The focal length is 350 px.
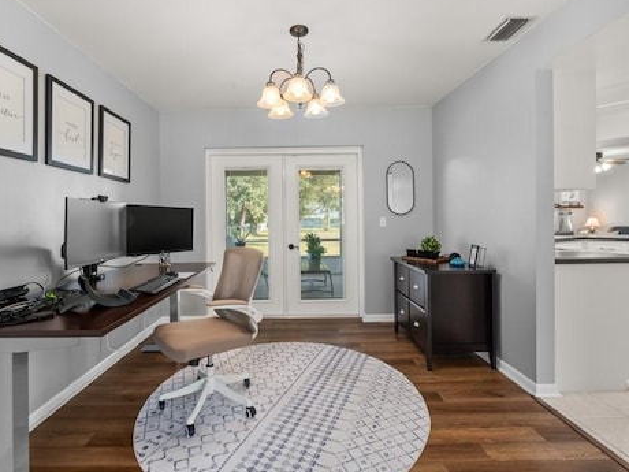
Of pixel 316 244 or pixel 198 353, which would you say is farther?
pixel 316 244

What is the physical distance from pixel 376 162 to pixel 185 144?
7.44 feet

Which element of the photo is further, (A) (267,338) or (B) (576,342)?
(A) (267,338)

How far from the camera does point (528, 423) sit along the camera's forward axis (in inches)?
87.6

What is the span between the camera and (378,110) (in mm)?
4124

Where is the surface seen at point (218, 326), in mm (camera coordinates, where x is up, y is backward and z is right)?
(-598, -2384, -654)

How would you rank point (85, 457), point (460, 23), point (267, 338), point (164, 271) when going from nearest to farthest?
point (85, 457) < point (460, 23) < point (164, 271) < point (267, 338)

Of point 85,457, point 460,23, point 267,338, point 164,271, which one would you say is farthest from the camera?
point 267,338

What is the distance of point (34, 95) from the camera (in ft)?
6.55

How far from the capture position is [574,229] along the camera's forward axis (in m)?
6.29

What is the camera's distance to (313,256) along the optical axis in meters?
4.33

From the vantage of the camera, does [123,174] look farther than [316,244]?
No

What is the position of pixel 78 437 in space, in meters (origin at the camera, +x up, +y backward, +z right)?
(-1.14, -2.02, -1.35)

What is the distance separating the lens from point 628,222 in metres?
5.80

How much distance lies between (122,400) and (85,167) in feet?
5.53

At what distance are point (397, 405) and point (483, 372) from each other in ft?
3.14

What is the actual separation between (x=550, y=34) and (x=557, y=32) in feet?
0.19

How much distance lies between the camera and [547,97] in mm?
2427

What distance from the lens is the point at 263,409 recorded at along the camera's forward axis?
232 cm

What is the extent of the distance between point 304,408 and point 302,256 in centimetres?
217

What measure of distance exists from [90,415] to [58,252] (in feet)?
3.48

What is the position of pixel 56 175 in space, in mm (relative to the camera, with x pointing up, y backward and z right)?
(403, -2246, -1710)

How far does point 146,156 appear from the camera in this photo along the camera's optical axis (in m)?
3.69
